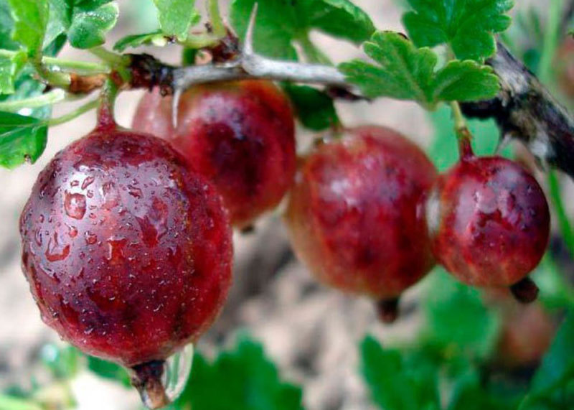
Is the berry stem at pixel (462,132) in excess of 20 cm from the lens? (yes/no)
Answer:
No
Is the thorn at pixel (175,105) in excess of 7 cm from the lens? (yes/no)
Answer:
Yes
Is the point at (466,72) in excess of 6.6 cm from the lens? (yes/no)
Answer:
Yes
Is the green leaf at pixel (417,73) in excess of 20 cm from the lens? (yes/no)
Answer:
No
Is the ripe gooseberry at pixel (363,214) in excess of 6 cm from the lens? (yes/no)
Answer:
Yes
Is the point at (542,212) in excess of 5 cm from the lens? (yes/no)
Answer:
Yes
